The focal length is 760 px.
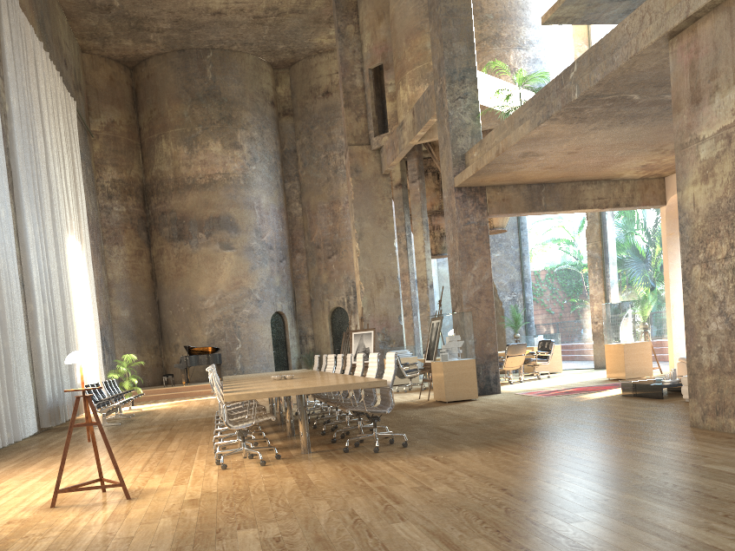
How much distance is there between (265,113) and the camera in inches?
1123

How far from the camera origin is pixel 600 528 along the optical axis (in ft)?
13.2

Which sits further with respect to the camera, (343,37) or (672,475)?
(343,37)

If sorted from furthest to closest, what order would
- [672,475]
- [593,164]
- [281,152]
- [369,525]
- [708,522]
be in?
[281,152], [593,164], [672,475], [369,525], [708,522]

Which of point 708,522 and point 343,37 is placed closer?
point 708,522

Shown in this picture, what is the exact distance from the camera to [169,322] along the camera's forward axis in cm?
2719

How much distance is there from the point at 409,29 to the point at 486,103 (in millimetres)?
3769

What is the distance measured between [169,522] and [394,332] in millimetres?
15997

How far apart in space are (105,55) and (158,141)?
315 centimetres

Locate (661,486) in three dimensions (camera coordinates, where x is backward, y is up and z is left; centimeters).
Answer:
(-496, -141, -198)

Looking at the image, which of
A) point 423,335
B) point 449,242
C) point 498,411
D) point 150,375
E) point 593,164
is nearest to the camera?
point 498,411

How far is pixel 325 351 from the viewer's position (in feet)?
92.9

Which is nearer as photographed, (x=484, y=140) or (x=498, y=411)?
(x=498, y=411)

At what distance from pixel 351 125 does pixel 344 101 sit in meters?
0.66

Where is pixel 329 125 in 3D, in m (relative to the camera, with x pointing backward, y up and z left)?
(-28.43, 5.25, 1.35)

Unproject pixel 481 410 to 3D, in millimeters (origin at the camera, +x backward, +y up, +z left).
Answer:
(-11188, -2003, -1696)

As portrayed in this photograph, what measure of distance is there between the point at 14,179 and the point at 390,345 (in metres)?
10.2

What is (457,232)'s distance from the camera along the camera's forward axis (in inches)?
564

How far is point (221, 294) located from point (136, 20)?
873cm

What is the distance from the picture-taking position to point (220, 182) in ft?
88.7

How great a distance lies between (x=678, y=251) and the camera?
49.8 ft

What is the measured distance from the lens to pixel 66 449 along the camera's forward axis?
20.6ft

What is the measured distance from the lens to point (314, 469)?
22.8 ft
